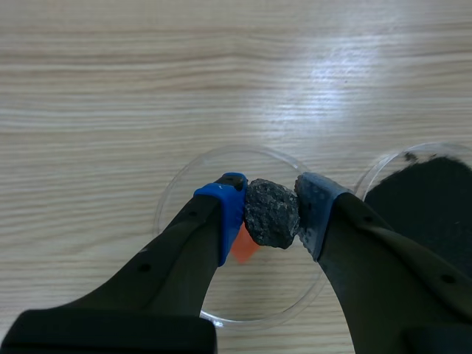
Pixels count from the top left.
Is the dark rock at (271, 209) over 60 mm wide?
Nope
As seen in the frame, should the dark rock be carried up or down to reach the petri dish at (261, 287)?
Down
